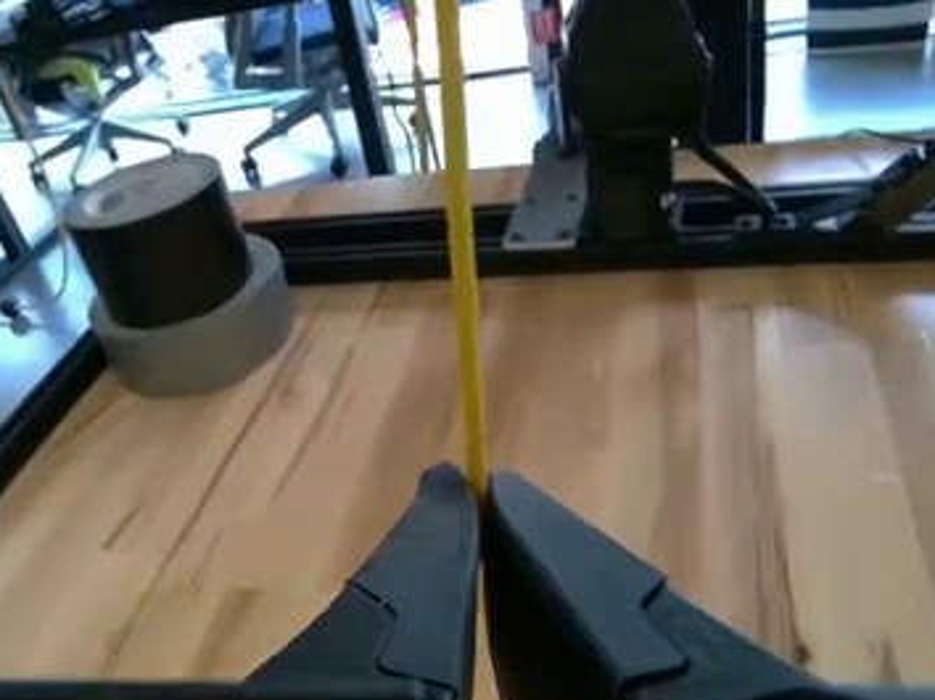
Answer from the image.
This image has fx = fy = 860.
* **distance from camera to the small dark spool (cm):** 52.5
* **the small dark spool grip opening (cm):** 9.9
